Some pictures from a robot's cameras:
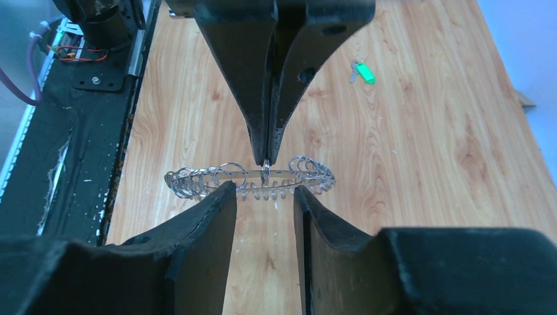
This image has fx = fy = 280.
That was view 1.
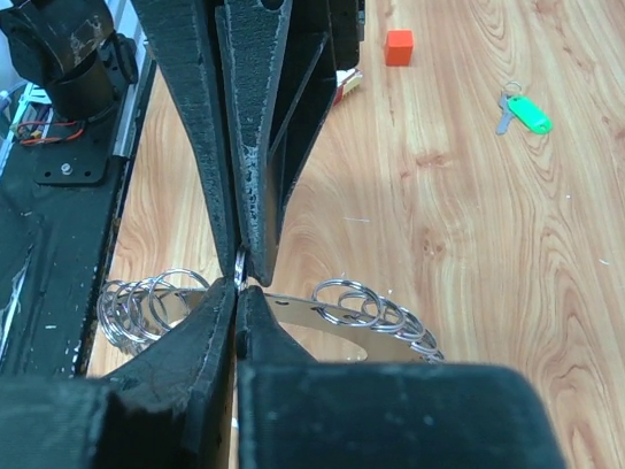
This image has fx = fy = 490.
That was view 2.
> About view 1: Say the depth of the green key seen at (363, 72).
About 516 millimeters from the camera.
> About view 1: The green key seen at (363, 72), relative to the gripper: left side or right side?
From what I can see, right.
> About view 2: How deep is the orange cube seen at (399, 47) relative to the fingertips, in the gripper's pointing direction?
Estimated 385 millimeters.
